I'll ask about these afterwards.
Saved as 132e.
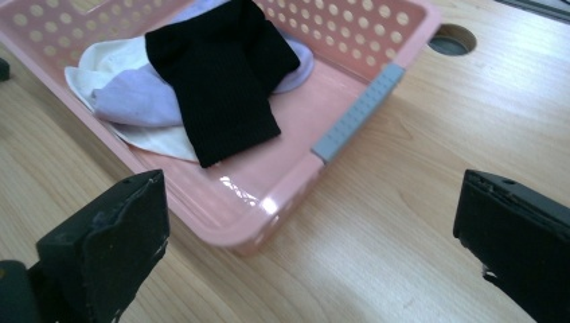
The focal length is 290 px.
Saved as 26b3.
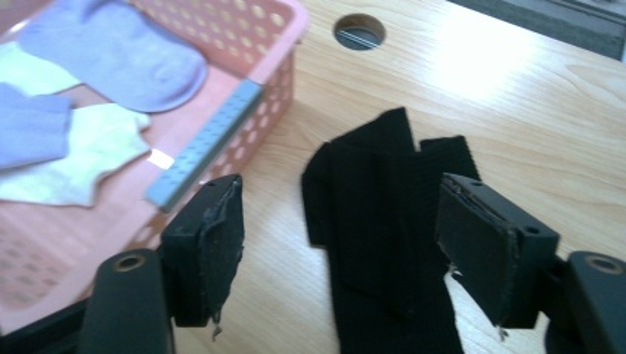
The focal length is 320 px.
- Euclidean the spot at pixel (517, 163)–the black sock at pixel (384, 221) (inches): 5.3
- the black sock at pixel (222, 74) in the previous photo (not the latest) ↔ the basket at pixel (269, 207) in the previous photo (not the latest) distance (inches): 6.4
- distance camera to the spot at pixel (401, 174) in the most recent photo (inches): 7.5
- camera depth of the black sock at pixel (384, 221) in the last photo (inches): 7.4
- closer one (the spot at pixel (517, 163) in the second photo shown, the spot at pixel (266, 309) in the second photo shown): spot at pixel (266, 309) in the second photo shown
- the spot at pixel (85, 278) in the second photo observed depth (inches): 5.0
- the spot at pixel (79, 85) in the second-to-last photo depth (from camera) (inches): 10.5
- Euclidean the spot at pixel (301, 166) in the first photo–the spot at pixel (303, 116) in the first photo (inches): 4.8
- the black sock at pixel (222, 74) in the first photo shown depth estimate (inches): 10.1
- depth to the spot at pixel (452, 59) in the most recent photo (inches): 11.3
